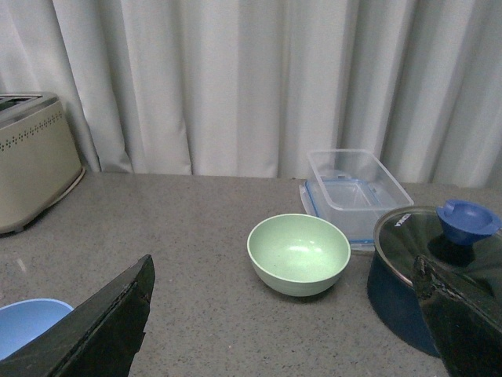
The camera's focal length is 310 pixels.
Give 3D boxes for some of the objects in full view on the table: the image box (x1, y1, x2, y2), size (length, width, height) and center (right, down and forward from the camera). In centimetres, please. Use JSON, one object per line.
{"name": "light green bowl", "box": [247, 214, 351, 297], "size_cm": [13.2, 13.0, 5.5], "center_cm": [6.4, 9.9, 43.0]}

